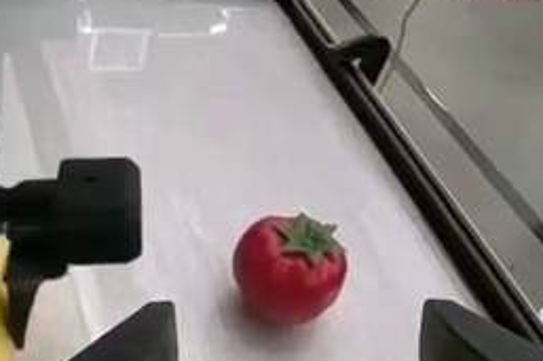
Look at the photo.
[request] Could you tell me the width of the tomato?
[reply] Approximately 6.8 cm.
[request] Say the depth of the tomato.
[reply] Approximately 41.2 cm.
